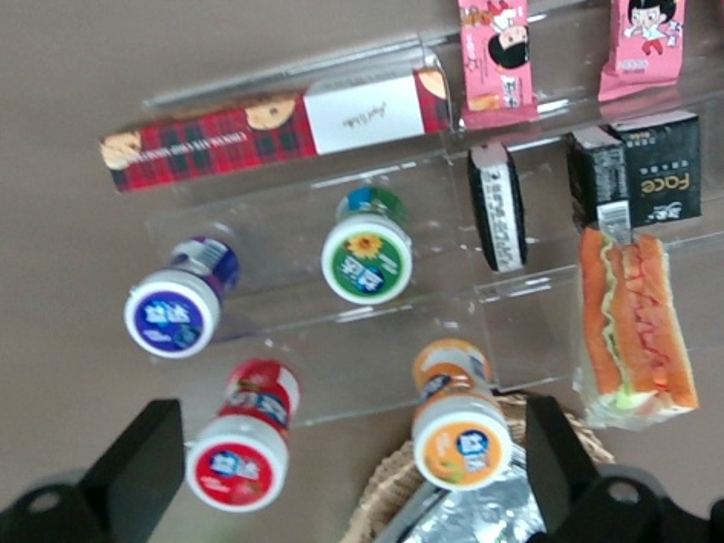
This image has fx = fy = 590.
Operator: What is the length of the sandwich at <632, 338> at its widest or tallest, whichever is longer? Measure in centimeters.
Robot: 9.9
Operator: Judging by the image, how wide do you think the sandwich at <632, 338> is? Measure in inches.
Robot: 1.9
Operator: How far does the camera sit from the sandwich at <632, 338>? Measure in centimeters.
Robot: 31.0
